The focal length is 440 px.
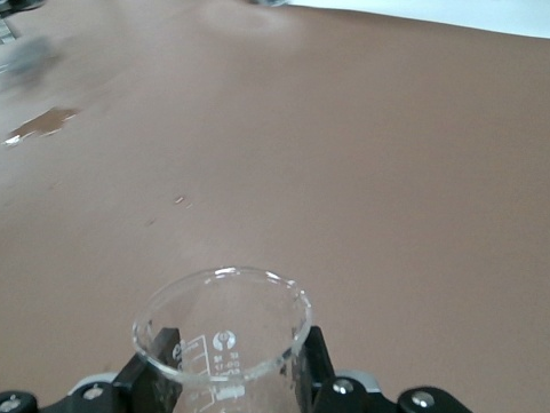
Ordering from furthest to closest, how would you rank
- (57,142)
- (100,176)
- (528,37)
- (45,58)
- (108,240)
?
(45,58) > (57,142) > (100,176) > (528,37) > (108,240)

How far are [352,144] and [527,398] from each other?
22.3cm

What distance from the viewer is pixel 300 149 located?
1.271 ft

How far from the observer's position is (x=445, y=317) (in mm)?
239

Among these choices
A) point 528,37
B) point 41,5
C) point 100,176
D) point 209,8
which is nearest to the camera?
point 528,37

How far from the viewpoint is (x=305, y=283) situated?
28.3cm

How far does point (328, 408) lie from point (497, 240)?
197 millimetres

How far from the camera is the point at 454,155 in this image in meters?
0.324

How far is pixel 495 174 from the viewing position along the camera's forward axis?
298 mm

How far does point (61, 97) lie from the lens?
68.3cm

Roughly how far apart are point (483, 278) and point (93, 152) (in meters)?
0.431

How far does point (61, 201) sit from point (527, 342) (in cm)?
41.9

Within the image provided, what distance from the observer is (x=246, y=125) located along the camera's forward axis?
445 mm

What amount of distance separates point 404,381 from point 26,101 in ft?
2.456

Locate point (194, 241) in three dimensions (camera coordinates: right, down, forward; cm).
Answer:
(-6.2, 2.7, 34.4)

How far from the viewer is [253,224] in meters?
0.337

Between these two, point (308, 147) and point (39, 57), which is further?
point (39, 57)

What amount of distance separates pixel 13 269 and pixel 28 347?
0.336 ft

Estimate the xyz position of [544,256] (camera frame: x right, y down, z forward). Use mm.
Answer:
(148, 28, 246)

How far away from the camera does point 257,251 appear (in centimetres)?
31.6

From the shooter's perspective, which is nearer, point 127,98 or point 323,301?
point 323,301

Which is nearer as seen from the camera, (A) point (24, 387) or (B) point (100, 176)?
(A) point (24, 387)

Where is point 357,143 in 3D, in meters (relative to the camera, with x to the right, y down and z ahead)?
(0.069, -0.053, 0.370)
